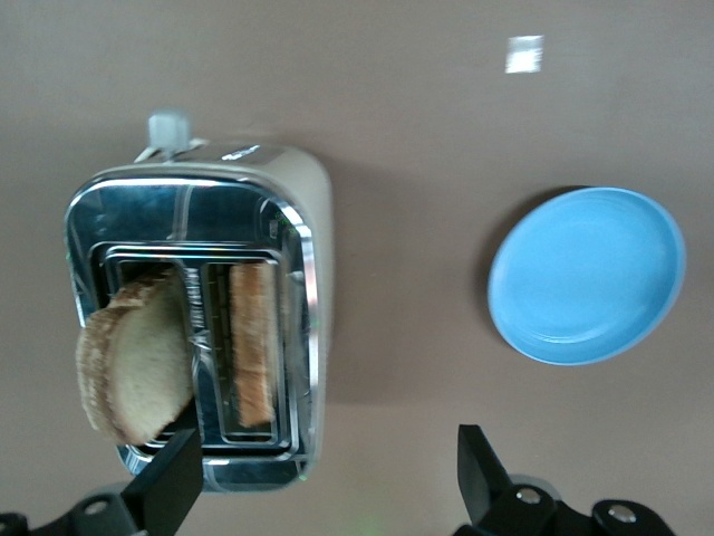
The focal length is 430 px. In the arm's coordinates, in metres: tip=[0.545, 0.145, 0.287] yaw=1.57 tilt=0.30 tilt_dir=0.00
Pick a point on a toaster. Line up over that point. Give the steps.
Toaster: at (201, 329)
Going straight down, the gripper lands at: (349, 223)
Error right in the image ~ -0.092 m
Error up in the image ~ -0.018 m
Image right, in the arm's axes = (cos(yaw), sin(yaw)) = (cos(1.57), sin(1.57)) = (0.001, 1.000)
Image up, in the arm's axes = (-sin(yaw), cos(yaw)) = (-1.000, 0.001)
Move = error right * image right + error up * image up = -0.092 * (0.001, 1.000) + (-0.018) * (-1.000, 0.001) = (0.018, -0.092) m
Goal = tip + move = (0.545, 0.145) + (0.018, -0.092) = (0.563, 0.053) m
Distance to move = sqrt(0.018**2 + (-0.092)**2) = 0.094 m
Lined up before the move (within 0.02 m)? 0.094 >= 0.02, so no
